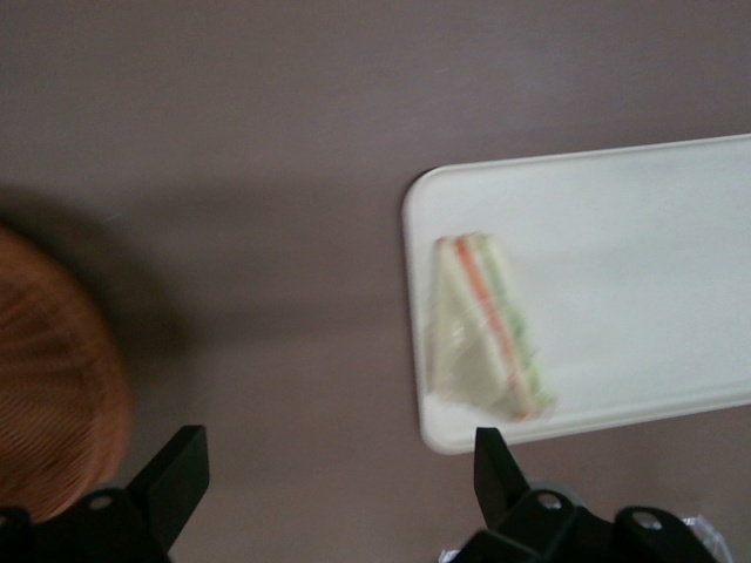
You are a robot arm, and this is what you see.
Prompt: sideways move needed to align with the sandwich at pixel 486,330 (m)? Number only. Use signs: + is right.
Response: 0.106

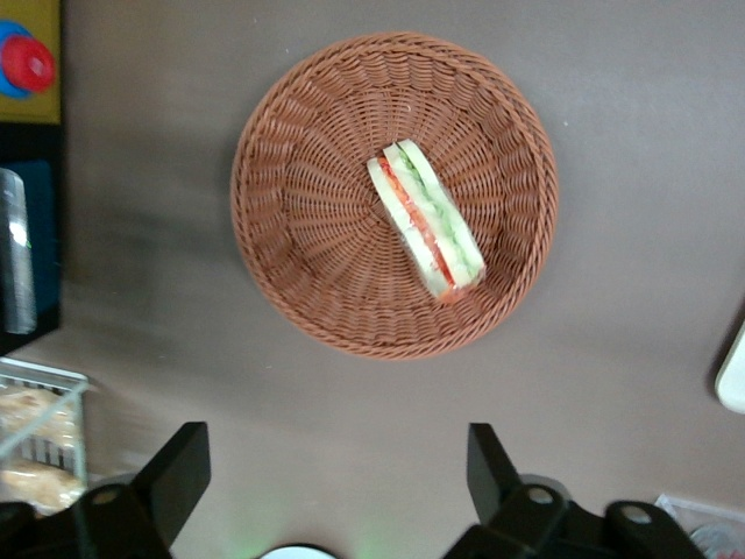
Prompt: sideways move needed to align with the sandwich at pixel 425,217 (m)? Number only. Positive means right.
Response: 0.054

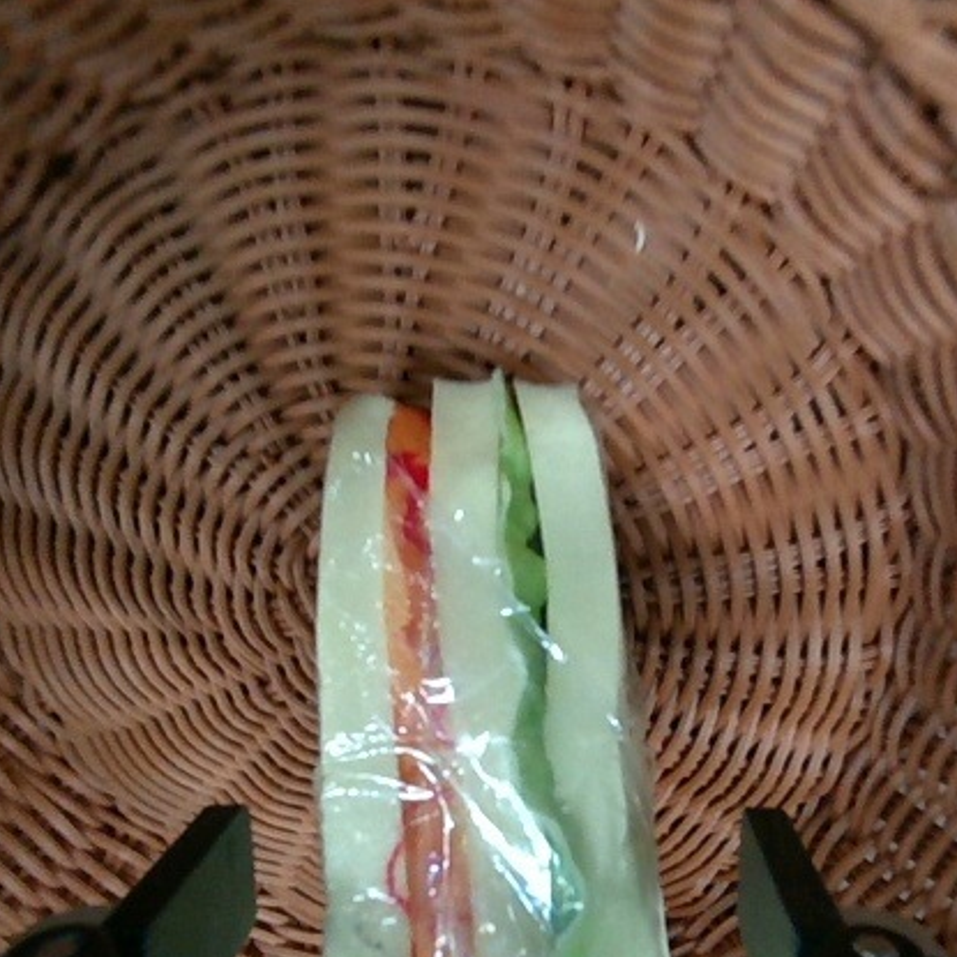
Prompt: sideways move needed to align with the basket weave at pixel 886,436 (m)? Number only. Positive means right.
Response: 0.074

